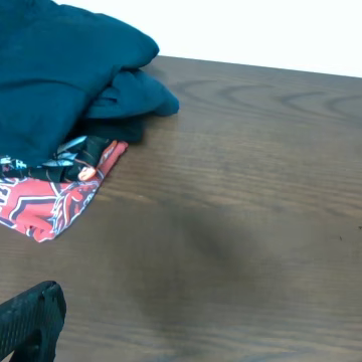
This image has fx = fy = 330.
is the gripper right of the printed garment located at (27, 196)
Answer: Yep
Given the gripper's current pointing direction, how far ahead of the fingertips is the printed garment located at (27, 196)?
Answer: The printed garment located at (27, 196): 277 mm.
